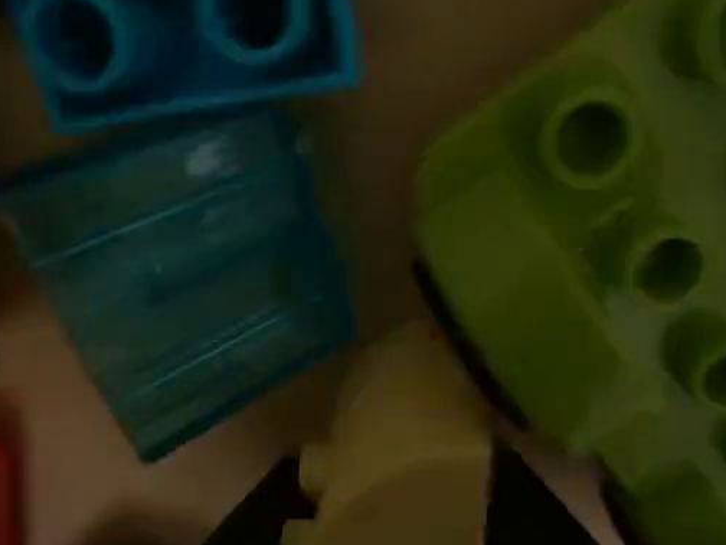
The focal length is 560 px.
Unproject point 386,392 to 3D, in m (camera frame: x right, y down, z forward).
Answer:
(0.003, 0.015, 0.071)

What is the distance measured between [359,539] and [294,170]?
0.04 meters

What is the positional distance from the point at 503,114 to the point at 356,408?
4.0 cm

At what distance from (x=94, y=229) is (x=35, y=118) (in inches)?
1.12

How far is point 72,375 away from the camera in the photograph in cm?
9.1

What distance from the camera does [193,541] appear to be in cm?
10.2

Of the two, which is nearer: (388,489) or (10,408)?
(388,489)

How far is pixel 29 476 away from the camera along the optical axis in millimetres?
98

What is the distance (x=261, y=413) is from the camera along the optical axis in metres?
0.09

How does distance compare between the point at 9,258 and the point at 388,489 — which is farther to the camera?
the point at 9,258

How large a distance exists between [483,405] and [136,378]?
4.0 cm

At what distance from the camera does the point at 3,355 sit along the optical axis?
0.294 ft

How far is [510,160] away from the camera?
0.06 m

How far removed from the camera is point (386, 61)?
0.232ft

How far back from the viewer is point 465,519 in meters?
0.06

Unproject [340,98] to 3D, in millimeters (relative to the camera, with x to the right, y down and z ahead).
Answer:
(-3, -22, 72)

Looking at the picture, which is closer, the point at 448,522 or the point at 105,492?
the point at 448,522
